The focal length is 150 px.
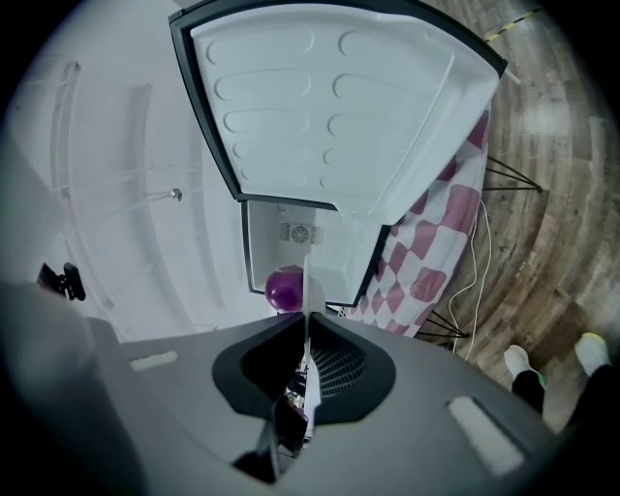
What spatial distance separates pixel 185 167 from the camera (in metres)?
2.160

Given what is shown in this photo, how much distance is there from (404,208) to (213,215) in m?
3.341

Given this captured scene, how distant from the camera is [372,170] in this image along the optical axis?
26.2 cm

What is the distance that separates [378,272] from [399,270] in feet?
0.435

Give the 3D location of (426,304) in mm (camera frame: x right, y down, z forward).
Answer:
(288, 150, 294)

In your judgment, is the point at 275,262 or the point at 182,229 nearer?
the point at 275,262

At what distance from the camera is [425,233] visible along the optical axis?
286mm

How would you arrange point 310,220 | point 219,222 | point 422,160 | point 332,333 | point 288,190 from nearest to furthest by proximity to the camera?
1. point 332,333
2. point 422,160
3. point 288,190
4. point 310,220
5. point 219,222

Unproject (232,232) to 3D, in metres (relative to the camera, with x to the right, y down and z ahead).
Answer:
(-1.547, -0.245, 2.651)

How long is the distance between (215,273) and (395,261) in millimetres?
3644

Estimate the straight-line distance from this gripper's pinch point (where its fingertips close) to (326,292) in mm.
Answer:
541

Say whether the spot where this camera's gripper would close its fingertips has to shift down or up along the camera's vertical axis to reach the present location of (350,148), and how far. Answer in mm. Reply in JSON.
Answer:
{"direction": "up", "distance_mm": 226}

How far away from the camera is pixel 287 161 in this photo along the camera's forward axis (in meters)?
0.276

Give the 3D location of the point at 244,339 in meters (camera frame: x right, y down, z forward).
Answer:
(-0.034, 0.049, 0.064)

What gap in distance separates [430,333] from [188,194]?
3.835 metres

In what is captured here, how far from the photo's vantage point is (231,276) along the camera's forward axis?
300.2cm

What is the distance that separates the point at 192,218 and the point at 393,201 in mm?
3284

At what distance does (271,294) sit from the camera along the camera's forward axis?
122mm

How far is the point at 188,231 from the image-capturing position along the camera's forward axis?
2.341 meters

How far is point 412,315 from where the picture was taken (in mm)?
316

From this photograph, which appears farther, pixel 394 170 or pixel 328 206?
pixel 328 206

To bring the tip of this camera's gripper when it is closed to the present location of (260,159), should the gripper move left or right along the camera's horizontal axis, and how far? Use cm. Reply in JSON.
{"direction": "left", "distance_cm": 10.2}

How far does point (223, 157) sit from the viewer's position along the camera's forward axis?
0.848 feet

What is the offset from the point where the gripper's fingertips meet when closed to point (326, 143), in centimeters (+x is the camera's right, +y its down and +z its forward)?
(3.5, -23.5, 12.6)

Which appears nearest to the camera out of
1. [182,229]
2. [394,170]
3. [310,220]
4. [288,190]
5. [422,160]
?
[422,160]

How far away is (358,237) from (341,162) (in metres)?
0.405

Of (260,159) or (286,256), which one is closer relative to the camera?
(260,159)
